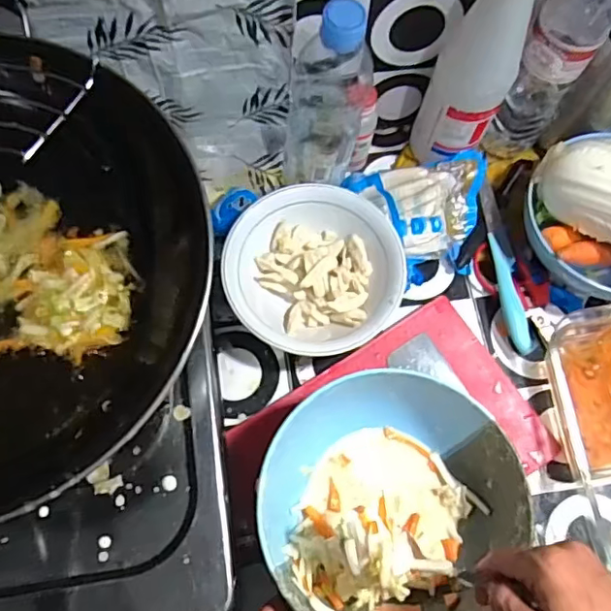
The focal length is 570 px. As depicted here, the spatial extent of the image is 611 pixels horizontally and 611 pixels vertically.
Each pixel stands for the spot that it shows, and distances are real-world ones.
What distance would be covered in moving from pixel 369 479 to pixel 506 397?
15.6 cm

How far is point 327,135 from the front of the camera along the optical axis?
52.2 centimetres

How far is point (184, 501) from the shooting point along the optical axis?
1.327 feet

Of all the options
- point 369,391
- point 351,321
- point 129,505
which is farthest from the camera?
point 351,321

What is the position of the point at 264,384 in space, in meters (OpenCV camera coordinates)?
(-0.040, 0.077, 0.550)

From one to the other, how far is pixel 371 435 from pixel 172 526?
19.2cm

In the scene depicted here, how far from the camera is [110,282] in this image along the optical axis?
16.09 inches

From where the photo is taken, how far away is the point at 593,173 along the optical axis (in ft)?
1.630

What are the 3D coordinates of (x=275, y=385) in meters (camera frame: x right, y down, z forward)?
(-0.029, 0.078, 0.552)

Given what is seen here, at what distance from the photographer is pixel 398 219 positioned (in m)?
0.561

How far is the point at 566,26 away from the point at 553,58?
2.8 centimetres

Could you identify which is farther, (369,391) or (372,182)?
(372,182)

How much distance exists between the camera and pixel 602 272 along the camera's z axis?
0.582 meters

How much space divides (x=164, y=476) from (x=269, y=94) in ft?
1.236

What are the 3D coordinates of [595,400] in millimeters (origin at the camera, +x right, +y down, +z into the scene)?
(268, 87, 524)

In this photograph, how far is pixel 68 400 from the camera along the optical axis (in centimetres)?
38.2

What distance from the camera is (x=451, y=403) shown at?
1.519 ft

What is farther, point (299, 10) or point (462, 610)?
point (299, 10)

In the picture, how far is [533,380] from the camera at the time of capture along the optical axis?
21.99 inches

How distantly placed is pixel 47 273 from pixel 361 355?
0.946ft

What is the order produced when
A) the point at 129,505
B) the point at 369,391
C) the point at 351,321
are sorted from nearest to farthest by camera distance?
1. the point at 129,505
2. the point at 369,391
3. the point at 351,321

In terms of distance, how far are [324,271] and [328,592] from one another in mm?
278
